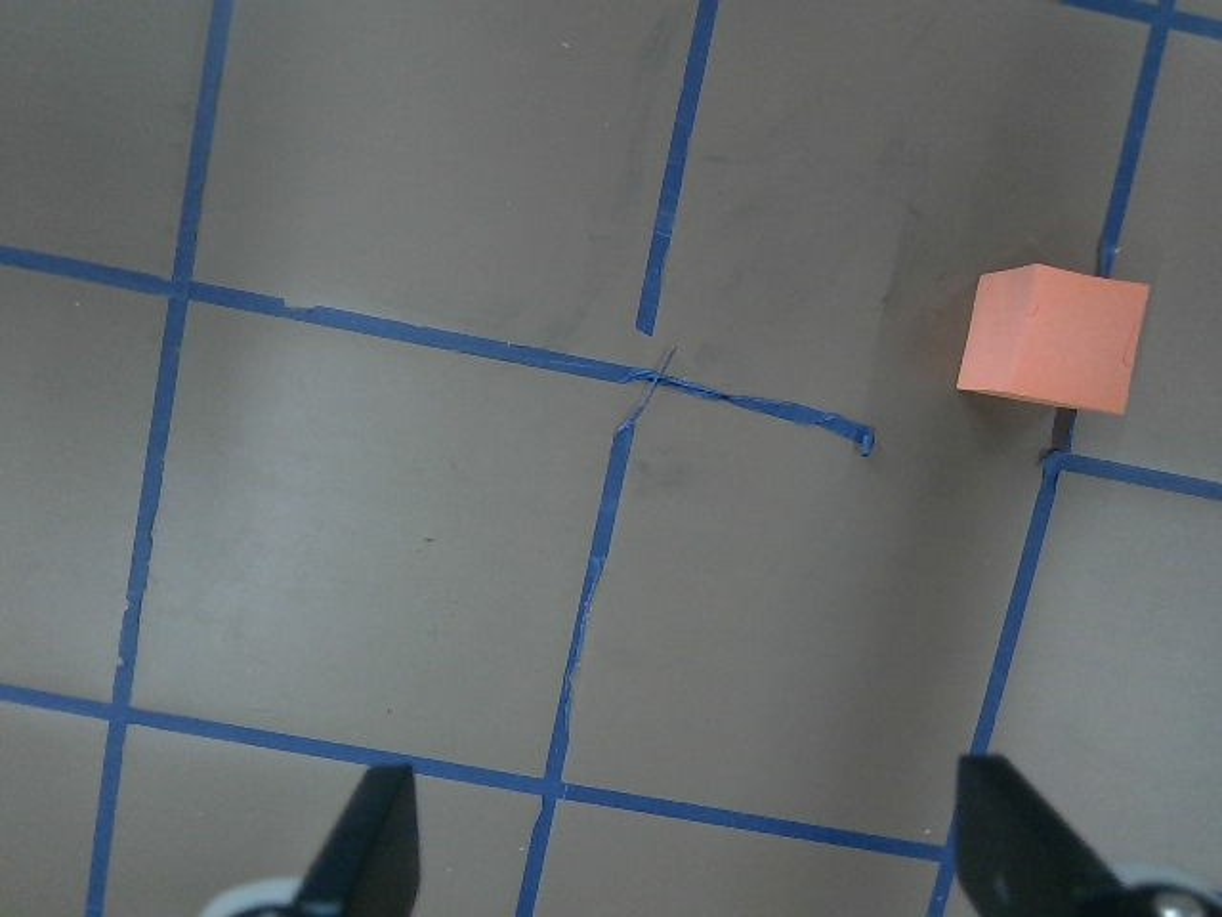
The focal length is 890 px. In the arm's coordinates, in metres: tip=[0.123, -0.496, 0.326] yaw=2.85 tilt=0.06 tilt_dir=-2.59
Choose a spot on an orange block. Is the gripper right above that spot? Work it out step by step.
Orange block: pixel (1054, 333)
Spot straight below the gripper: (619, 531)
Offset right in the image ≈ 0.209 m
Offset up in the image ≈ 0.098 m
Image right, in the arm's axes = (cos(yaw), sin(yaw)) = (cos(2.85), sin(2.85)) = (-0.958, 0.287)
Image up, in the arm's axes = (-sin(yaw), cos(yaw)) = (-0.287, -0.958)
Move = offset right × image right + offset up × image up = 0.209 × (-0.958, 0.287) + 0.098 × (-0.287, -0.958) = (-0.228, -0.034) m
Goal = tip + move = (0.123, -0.496) + (-0.228, -0.034) = (-0.105, -0.530) m
Length of the move = √((-0.228)² + (-0.034)²) = 0.231 m
Lined up (within 0.02 m)? 0.231 ≥ 0.02, so no
